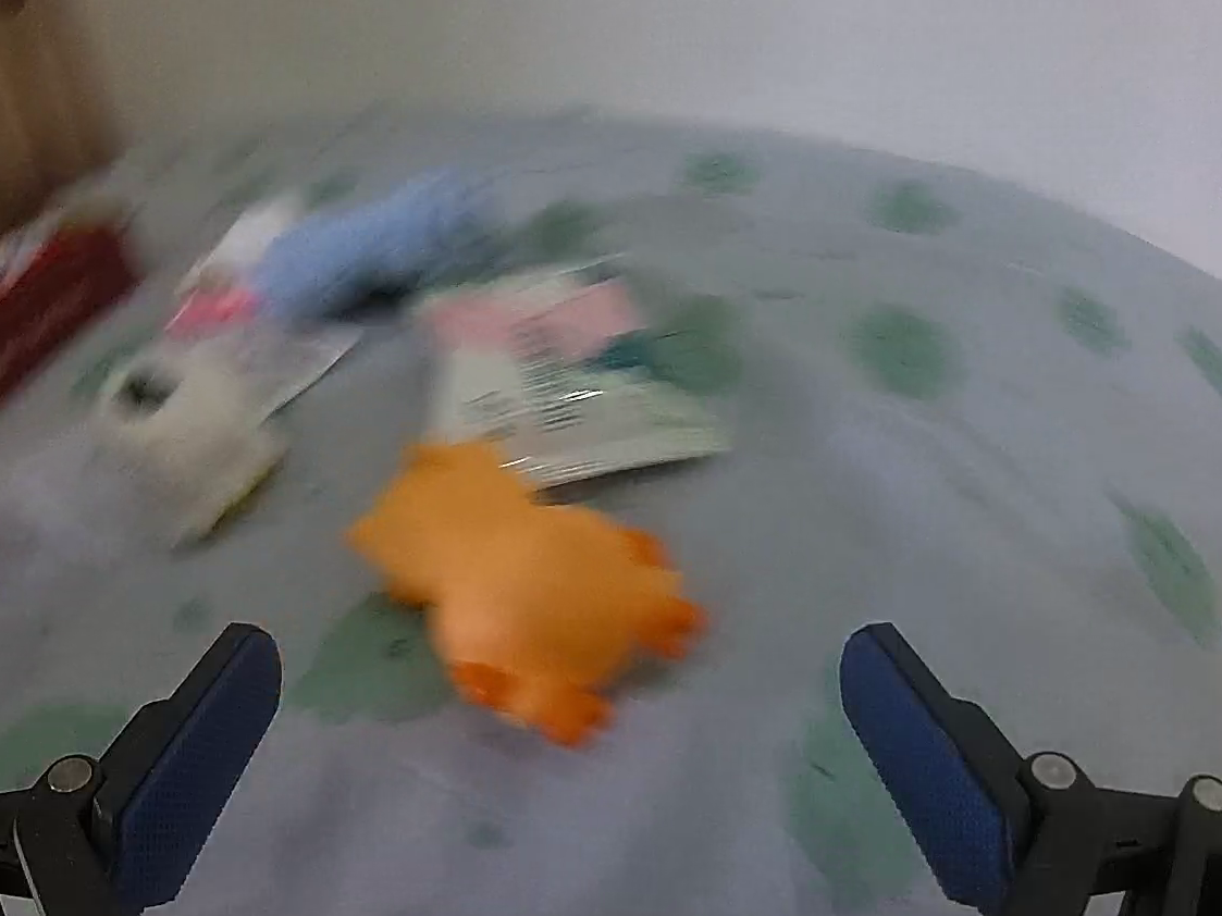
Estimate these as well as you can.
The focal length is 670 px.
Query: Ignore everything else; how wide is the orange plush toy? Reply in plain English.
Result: About 5.0cm, judging by the image.
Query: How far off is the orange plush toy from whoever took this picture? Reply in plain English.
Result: Around 14.1cm.
